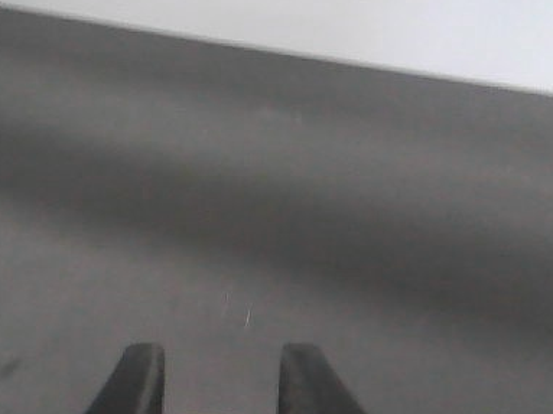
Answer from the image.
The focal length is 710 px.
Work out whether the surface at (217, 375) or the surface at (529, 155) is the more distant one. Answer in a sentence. Of the pair the surface at (217, 375) and the surface at (529, 155), the one farther out is the surface at (529, 155).
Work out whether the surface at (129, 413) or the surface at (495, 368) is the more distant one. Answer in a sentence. Of the pair the surface at (129, 413) and the surface at (495, 368), the one farther out is the surface at (495, 368).
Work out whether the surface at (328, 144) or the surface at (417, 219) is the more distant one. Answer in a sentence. Of the pair the surface at (328, 144) and the surface at (417, 219), the one farther out is the surface at (328, 144).
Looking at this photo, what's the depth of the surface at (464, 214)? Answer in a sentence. The depth of the surface at (464, 214) is 48.1cm.
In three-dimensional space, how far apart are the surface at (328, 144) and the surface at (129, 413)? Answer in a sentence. The direct distance between the surface at (328, 144) and the surface at (129, 413) works out to 47.8cm.
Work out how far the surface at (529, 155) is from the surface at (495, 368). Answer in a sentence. A string stretched from the surface at (529, 155) to the surface at (495, 368) would measure 25.3cm.
